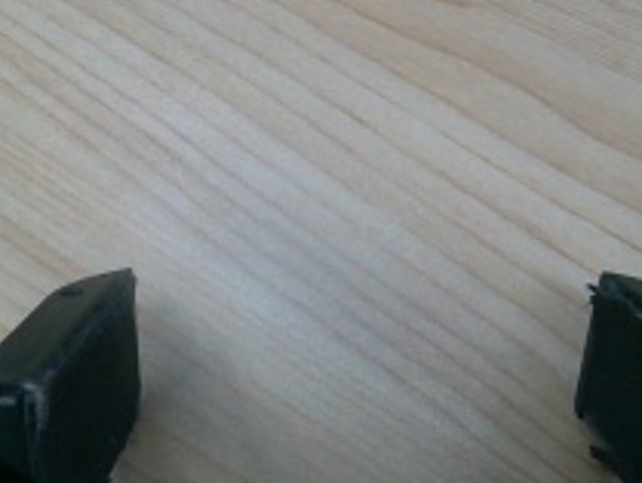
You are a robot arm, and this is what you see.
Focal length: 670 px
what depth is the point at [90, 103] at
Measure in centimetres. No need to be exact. 17 cm
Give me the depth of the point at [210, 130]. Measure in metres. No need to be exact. 0.16 m
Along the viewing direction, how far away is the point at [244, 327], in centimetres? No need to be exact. 14 cm
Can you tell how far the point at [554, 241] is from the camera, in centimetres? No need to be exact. 15 cm
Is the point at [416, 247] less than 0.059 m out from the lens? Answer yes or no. no
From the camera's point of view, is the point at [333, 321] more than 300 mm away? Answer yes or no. no
